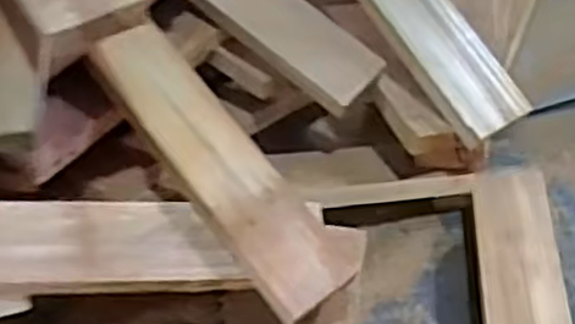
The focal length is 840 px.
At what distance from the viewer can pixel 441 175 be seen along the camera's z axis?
689mm

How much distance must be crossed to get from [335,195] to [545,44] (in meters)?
0.38

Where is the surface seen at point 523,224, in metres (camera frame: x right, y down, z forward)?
(0.186, 0.049, 0.668)

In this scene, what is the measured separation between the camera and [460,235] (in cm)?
71.2

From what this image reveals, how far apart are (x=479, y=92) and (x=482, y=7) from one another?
0.23m

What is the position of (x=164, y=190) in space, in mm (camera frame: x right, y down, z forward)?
(-97, 22, 665)

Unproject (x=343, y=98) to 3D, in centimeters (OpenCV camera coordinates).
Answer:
(4.4, -4.9, 65.3)

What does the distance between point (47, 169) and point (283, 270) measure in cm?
18.1

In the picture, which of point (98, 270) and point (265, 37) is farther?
point (265, 37)

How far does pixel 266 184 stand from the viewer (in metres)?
0.59

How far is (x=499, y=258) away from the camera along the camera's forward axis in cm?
64.4

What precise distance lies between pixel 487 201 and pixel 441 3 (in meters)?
0.16

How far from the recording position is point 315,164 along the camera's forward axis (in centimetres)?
69.6

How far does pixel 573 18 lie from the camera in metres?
0.95

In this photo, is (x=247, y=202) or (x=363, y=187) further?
(x=363, y=187)

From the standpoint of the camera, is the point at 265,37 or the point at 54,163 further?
the point at 265,37

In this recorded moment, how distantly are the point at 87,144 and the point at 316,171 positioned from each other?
0.605 ft

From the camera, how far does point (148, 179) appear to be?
2.164ft

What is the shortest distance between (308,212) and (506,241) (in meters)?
0.17

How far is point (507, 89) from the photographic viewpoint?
651 mm

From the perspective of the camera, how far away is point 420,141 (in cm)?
63.7
